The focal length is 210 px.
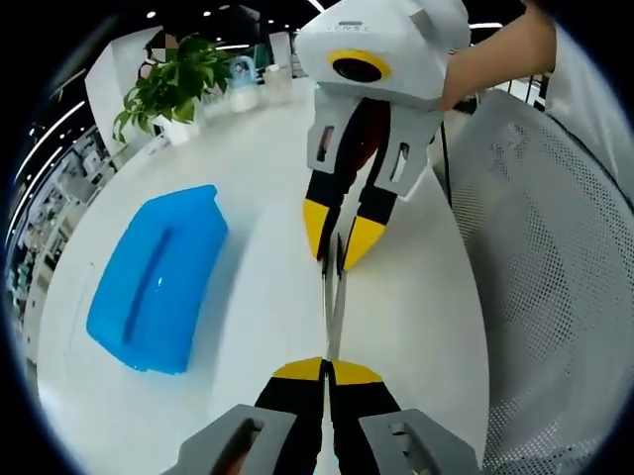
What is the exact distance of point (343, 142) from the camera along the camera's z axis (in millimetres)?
123

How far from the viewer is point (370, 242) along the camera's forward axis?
14.0 cm

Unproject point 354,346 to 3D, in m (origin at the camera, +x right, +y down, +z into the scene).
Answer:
(0.017, 0.061, 0.134)

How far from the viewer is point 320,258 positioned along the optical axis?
0.173 metres

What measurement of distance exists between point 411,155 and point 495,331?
17.3 cm

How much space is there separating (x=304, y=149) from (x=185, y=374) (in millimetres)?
326

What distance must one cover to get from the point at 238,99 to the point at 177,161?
1.022 ft

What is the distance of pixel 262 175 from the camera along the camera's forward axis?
0.855ft

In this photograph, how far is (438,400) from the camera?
104 millimetres

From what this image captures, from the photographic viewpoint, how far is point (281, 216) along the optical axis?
21.0 centimetres

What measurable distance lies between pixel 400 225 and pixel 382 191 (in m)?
0.079

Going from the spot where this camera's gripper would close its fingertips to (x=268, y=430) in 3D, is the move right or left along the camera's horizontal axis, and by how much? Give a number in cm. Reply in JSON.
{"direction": "left", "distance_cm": 2.1}

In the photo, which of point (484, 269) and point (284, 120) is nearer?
point (484, 269)

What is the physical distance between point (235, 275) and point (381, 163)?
148mm

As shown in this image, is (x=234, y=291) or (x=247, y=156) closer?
(x=234, y=291)

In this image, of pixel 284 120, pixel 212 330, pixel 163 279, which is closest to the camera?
pixel 212 330

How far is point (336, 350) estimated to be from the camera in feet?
0.435

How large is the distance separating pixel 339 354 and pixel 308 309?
4.1 centimetres

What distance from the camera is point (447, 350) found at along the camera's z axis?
124 mm

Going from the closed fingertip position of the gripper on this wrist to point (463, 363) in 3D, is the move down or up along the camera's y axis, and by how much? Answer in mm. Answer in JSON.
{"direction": "down", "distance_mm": 20}

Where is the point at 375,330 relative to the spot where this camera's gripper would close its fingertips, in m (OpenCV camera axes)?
(0.029, -0.007, 0.024)

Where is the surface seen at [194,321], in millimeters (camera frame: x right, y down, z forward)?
(-112, 53, 142)

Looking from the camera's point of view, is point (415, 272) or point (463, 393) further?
point (415, 272)

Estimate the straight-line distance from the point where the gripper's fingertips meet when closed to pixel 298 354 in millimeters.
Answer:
31

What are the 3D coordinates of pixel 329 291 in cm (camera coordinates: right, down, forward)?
(0.0, 2.6, 15.9)

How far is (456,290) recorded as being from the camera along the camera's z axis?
150mm

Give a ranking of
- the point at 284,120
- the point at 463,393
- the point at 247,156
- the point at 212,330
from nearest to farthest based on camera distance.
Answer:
the point at 463,393 < the point at 212,330 < the point at 247,156 < the point at 284,120
